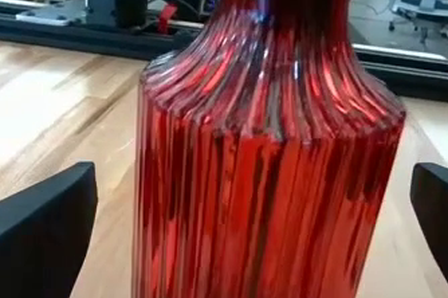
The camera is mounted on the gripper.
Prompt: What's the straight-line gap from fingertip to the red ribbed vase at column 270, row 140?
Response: 1.6 in.

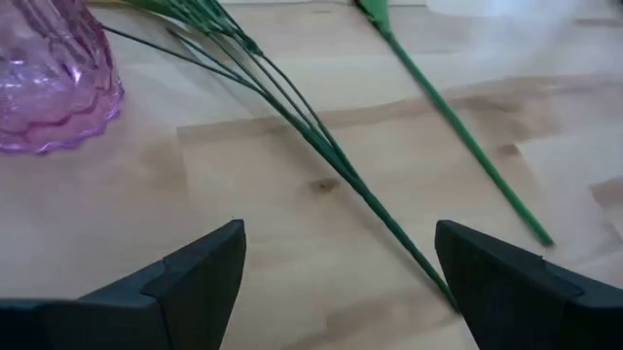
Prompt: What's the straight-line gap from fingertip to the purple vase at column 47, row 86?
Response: 4.9 in.

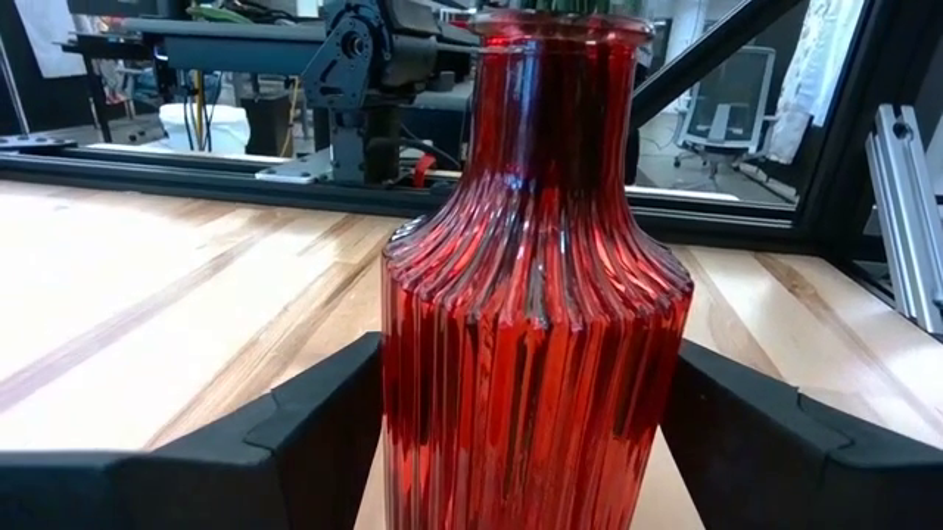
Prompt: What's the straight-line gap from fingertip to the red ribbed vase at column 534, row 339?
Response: 1.6 in.

